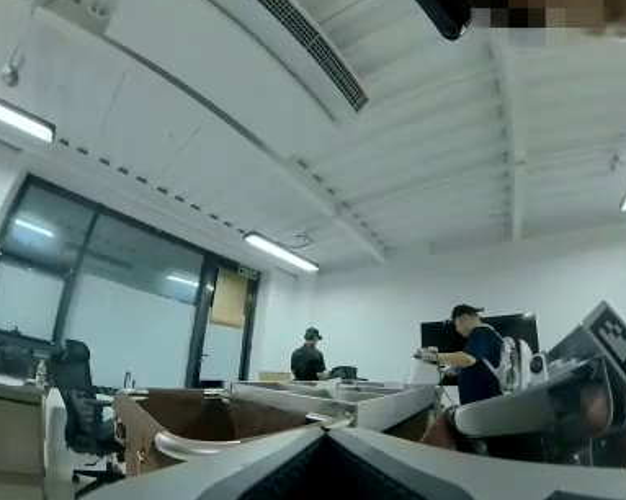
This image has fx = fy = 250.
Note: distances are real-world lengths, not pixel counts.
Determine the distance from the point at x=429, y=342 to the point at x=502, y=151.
7.8 feet
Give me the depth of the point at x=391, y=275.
12.2 feet
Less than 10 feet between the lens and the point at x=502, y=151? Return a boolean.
true
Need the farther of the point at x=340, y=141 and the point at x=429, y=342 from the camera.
the point at x=429, y=342
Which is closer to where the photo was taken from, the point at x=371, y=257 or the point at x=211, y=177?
the point at x=211, y=177
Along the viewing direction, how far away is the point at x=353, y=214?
10.5 feet
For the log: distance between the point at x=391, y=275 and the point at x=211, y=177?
9.3 feet
